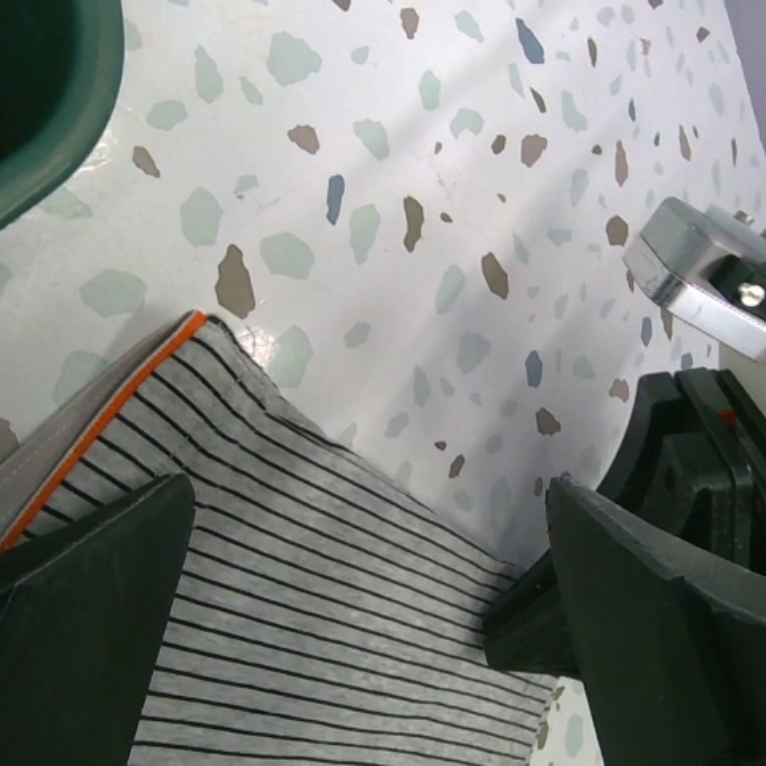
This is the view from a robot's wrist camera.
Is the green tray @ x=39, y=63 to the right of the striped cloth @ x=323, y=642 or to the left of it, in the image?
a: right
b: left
b
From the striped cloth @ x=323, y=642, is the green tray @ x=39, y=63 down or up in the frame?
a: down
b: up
b
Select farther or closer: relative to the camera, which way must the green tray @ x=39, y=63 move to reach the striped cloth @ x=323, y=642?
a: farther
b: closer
a
